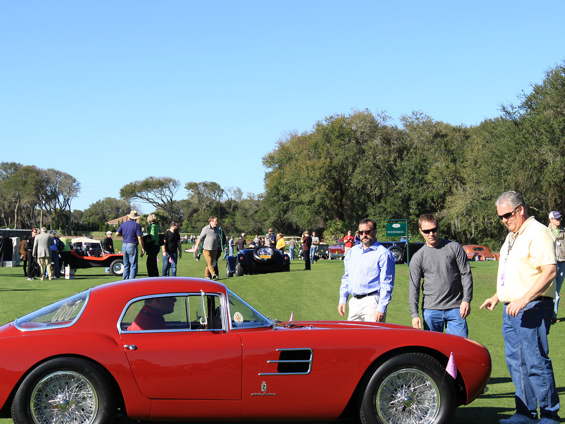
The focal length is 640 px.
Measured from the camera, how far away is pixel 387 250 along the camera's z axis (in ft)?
23.0

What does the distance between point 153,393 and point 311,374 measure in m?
1.20

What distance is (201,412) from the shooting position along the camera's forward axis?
4.69 meters

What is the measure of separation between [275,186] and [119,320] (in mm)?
65054

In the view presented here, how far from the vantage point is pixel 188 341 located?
4.77 m

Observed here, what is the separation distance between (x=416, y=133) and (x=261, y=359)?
192 ft

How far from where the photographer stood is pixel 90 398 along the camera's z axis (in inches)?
181

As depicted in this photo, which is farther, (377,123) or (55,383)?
(377,123)

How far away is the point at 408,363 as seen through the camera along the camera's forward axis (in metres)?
4.92

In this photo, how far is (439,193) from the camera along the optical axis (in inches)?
2334

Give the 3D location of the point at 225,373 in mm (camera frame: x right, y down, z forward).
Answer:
(-426, 1211, 4696)

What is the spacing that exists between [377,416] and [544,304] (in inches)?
69.7

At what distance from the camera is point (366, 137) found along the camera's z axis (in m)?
62.1

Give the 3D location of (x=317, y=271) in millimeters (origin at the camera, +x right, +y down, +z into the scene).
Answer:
(1321, 2260, 23932)

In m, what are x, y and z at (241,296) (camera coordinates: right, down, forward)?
(-1.11, 2.24, 16.80)

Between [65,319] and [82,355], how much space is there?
0.42m

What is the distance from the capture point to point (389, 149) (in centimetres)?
6132

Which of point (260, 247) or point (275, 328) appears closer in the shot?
point (275, 328)

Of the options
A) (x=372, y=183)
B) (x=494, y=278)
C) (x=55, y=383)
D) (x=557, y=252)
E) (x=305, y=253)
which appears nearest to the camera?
(x=55, y=383)

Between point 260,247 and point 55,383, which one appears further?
point 260,247

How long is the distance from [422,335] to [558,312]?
10.9 meters

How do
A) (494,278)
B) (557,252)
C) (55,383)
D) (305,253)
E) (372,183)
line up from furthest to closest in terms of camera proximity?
(372,183), (305,253), (494,278), (557,252), (55,383)

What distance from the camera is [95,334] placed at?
472 centimetres
